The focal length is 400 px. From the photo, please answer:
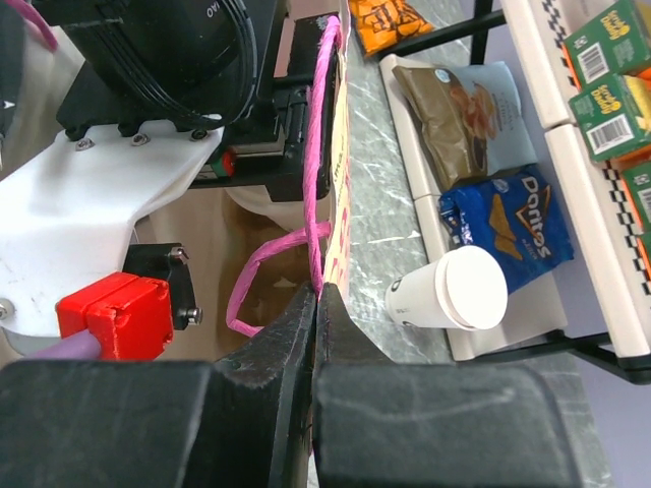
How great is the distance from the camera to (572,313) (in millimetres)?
647

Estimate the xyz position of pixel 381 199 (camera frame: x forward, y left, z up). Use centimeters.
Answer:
(55.6, -6.7, 5.8)

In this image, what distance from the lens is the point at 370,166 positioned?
562 millimetres

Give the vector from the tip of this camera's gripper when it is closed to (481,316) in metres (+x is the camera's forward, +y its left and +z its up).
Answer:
(0.264, -0.159, -0.059)

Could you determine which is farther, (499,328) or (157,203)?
(499,328)

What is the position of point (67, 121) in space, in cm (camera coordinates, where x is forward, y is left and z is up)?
(13.3, 8.9, 4.0)

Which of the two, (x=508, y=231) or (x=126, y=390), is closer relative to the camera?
(x=126, y=390)

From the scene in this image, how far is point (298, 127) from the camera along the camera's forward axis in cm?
13.9

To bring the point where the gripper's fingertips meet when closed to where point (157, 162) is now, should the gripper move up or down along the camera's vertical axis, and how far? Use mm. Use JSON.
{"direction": "up", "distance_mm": 42}

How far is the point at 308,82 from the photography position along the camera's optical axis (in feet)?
0.492

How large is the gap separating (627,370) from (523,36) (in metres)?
0.350

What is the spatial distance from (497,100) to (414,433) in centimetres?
71.4

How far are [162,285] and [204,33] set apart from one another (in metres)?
0.077

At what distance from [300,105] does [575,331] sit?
670 mm

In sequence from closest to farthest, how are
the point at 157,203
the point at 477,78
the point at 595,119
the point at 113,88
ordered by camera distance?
the point at 157,203, the point at 113,88, the point at 595,119, the point at 477,78

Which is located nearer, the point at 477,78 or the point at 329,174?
the point at 329,174

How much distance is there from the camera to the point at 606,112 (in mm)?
385

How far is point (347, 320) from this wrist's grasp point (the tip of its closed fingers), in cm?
4.6

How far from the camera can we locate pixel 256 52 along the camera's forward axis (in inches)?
5.19

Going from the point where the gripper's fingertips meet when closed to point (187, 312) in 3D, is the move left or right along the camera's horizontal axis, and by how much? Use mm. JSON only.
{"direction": "left", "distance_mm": 37}

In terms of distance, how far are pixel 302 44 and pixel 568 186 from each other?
335mm

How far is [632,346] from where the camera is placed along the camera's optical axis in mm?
359

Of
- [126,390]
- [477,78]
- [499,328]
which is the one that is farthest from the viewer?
[477,78]

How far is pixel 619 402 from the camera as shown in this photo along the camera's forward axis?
634mm

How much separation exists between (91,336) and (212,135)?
69 millimetres

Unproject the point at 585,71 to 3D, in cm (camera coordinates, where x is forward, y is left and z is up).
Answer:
(43.1, -27.5, 18.5)

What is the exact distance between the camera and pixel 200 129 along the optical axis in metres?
0.124
